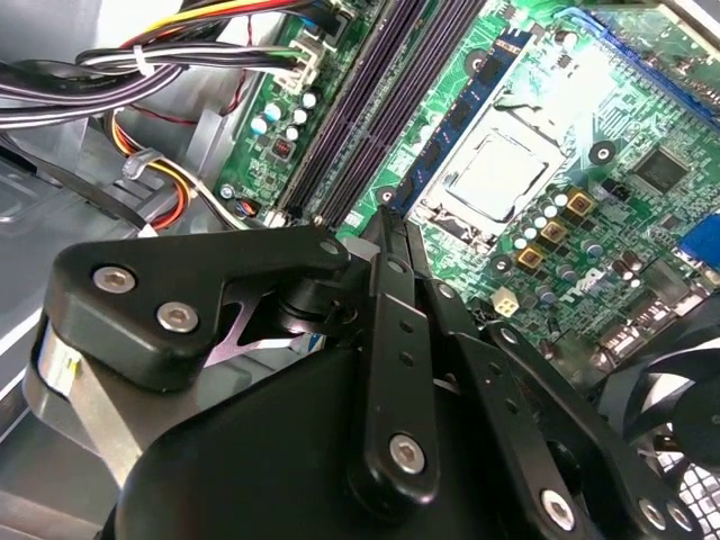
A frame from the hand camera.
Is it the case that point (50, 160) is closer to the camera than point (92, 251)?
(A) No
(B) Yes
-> A
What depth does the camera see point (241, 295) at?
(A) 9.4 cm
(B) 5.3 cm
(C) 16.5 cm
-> A
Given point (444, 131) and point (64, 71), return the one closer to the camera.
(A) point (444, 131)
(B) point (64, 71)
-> B
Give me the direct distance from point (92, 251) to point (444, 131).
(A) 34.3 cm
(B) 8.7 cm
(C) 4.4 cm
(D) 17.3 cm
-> D
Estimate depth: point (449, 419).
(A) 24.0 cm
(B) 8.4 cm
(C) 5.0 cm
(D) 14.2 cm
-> B
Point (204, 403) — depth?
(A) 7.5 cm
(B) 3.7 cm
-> A
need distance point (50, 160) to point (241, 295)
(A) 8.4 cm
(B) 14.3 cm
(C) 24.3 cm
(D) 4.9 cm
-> B
